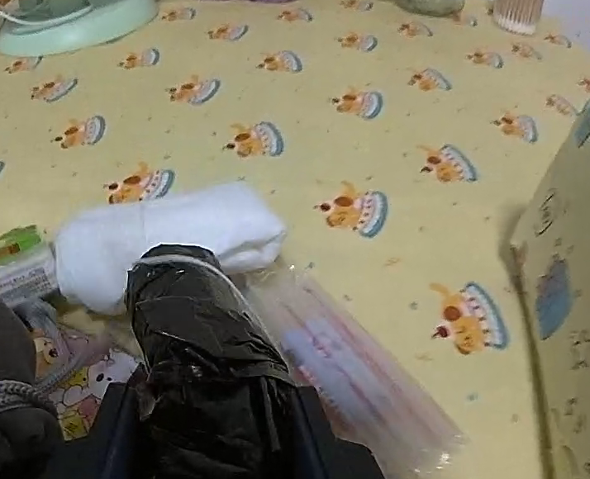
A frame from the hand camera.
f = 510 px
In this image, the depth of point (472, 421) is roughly 7.2in.
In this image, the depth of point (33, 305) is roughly 6.8in.
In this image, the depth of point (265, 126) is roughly 12.7in.
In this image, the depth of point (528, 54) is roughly 18.0in.
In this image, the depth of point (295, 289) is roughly 8.2in.
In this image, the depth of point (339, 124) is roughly 12.9in.
